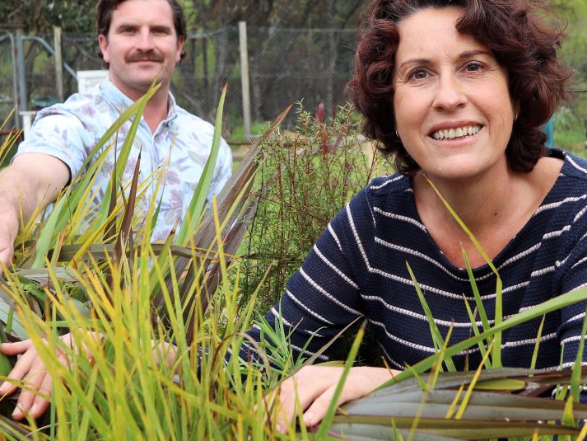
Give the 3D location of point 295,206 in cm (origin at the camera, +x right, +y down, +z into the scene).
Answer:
(1, -4, 204)

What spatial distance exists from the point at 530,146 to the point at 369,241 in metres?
0.41

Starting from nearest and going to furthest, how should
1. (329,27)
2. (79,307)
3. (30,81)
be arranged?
1. (79,307)
2. (30,81)
3. (329,27)

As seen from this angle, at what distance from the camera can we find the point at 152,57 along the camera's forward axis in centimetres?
317

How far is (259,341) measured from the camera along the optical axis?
137 cm

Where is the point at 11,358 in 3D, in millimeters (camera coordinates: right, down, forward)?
(-341, 167, 942)

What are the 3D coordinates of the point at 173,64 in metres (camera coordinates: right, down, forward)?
(-0.53, -0.68, 3.38)

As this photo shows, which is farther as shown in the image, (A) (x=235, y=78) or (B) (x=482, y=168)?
(A) (x=235, y=78)

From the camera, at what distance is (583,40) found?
17.2 metres

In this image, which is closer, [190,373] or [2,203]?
[190,373]

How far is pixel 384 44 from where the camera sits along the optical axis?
1.66 meters

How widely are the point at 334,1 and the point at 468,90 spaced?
19931 millimetres

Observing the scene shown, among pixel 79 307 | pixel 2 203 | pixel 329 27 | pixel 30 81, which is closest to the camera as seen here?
pixel 79 307

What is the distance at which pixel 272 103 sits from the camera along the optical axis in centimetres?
1461

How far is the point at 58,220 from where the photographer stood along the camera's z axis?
1.33 m

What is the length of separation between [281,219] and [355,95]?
39 centimetres

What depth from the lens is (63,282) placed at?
1087mm

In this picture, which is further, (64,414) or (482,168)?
(482,168)

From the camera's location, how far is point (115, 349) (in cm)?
68

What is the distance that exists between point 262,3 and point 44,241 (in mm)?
19531

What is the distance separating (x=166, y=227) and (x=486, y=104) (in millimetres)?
1305

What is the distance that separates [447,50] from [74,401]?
1.09 metres

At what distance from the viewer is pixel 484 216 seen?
168cm
